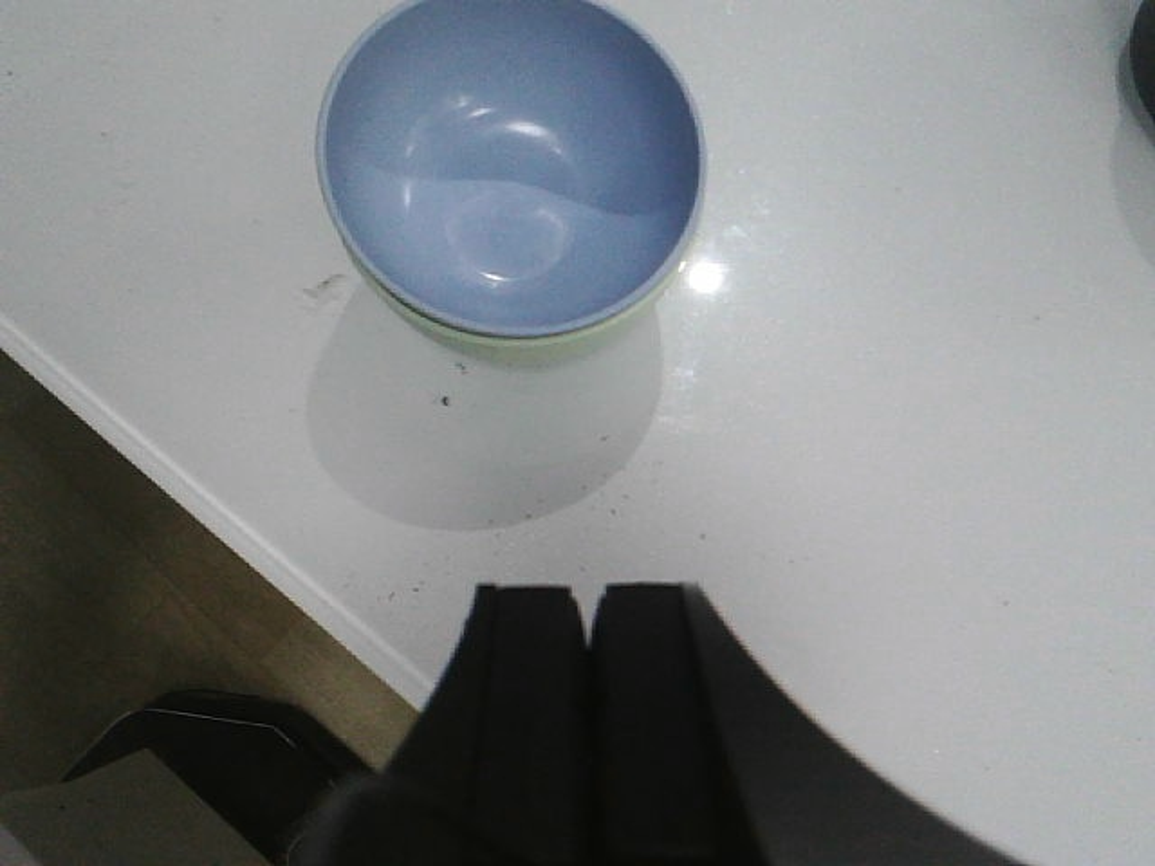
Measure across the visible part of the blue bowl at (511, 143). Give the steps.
Actual size ≈ 13.4 cm
Edge pixels: (320, 168), (701, 168)
Apparent size = 701 − 320 = 381 px
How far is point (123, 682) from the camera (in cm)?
99.6
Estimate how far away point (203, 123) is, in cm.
40.6
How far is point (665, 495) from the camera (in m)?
0.34
